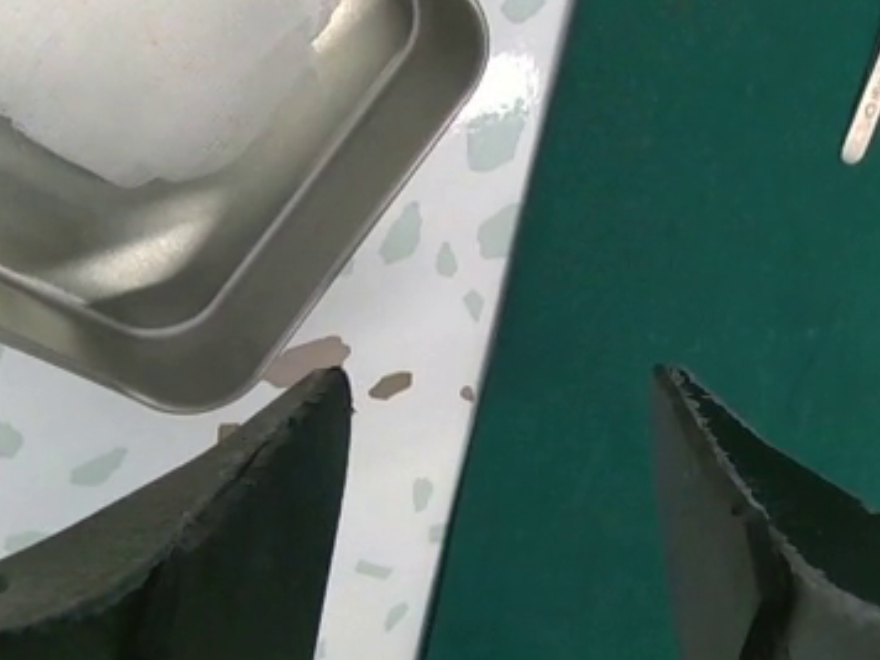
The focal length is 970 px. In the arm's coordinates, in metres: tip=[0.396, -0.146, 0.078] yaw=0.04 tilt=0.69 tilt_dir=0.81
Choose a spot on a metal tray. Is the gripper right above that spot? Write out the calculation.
Metal tray: pixel (161, 290)
Going straight down, the gripper lands at: (352, 235)
Gap right in the picture ≈ -0.038 m
Gap up in the picture ≈ -0.003 m
Picture right, in the arm's axes = (cos(yaw), sin(yaw)) = (cos(0.04), sin(0.04)) = (0.999, 0.040)
Picture up, in the arm's axes = (-sin(yaw), cos(yaw)) = (-0.040, 0.999)
Move = gap right × picture right + gap up × picture up = -0.038 × (0.999, 0.040) + (-0.003) × (-0.040, 0.999) = (-0.038, -0.005) m
New position = tip + move = (0.396, -0.146) + (-0.038, -0.005) = (0.358, -0.151) m
Length of the move = √((-0.038)² + (-0.005)²) = 0.038 m
Lined up (within 0.02 m)? 0.038 ≥ 0.02, so no
